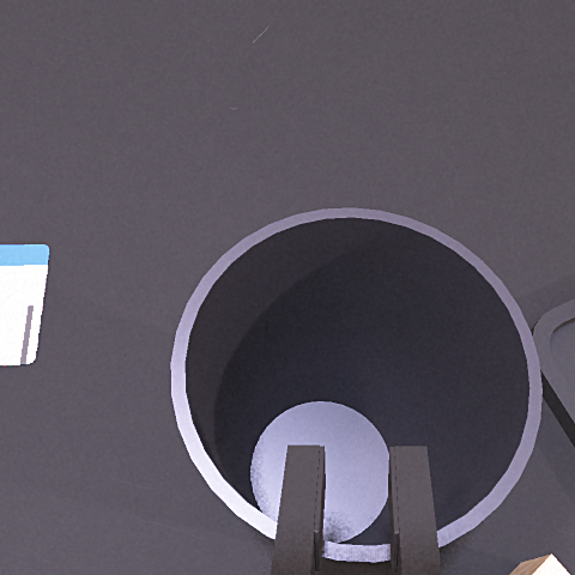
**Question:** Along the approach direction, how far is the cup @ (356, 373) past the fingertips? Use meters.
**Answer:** About 0.092 meters

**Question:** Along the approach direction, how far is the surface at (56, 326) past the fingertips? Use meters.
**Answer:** About 0.122 meters

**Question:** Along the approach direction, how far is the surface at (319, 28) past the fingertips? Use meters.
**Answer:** About 0.290 meters

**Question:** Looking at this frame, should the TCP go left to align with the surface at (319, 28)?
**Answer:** Yes

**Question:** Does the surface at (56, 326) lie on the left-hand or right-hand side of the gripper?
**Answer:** Left

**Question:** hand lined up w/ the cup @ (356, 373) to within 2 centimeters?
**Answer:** No

